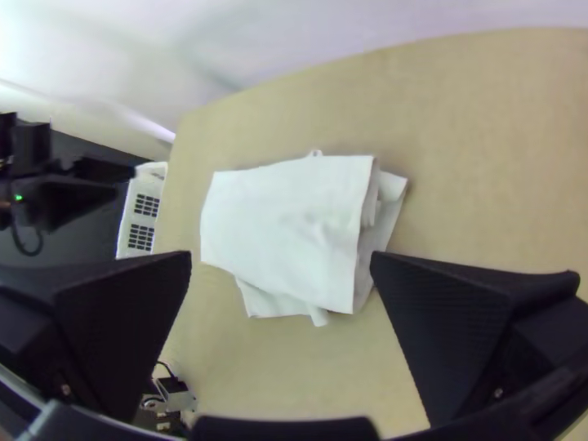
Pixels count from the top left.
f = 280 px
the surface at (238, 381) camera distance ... 16.3 inches
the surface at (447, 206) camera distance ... 9.9 inches
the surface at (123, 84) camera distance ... 25.7 inches
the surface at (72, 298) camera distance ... 1.7 inches
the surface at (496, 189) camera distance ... 8.5 inches
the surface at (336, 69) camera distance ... 14.3 inches
